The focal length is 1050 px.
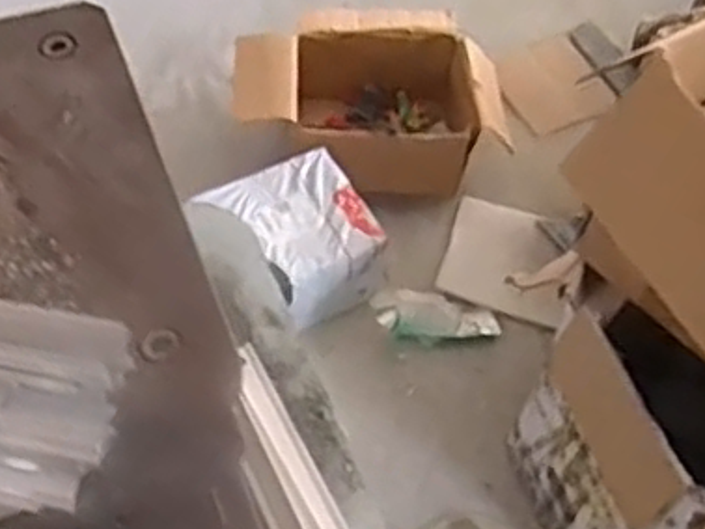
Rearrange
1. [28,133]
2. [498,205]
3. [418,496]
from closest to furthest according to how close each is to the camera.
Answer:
[28,133] → [418,496] → [498,205]

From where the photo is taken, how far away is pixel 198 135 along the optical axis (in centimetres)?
205.2

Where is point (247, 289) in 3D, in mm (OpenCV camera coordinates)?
(-74, 18, 732)

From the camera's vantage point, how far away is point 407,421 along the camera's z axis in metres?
1.689

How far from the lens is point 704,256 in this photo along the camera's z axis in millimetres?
1146

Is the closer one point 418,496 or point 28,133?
point 28,133

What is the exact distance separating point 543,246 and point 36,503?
166.0 centimetres

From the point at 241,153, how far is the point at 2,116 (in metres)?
1.501

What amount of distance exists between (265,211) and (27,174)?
1.273m

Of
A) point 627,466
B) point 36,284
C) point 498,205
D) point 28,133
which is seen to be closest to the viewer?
point 36,284

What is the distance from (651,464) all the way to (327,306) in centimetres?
58.6

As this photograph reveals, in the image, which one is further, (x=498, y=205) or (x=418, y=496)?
(x=498, y=205)

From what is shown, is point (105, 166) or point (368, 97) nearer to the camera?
point (105, 166)

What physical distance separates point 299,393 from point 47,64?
0.296 meters

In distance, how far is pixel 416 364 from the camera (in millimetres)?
1750

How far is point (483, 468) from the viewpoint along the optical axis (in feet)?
5.443

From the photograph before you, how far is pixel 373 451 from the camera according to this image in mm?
1633

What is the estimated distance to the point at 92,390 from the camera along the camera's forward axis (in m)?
0.337

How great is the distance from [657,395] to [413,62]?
2.583ft

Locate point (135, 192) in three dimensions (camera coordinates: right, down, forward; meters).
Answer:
(-0.088, -0.029, 0.426)

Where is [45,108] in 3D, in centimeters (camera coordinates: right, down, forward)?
(-13.2, -6.6, 45.0)

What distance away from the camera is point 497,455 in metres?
1.666

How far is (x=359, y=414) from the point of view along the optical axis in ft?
5.503
